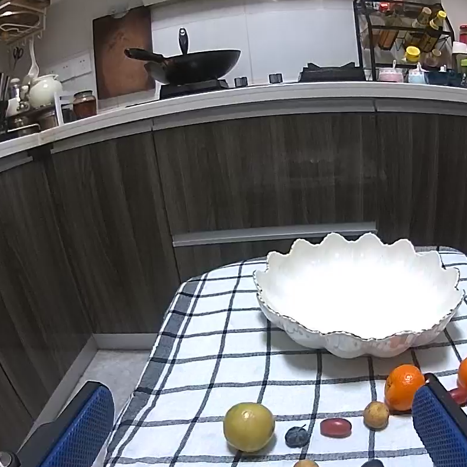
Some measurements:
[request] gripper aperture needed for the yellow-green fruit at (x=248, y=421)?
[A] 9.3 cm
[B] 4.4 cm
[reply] B
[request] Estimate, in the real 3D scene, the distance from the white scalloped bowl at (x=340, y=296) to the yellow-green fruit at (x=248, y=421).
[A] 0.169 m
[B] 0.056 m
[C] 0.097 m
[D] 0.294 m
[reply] D
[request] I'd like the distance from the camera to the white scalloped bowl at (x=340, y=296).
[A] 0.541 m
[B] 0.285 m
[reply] A
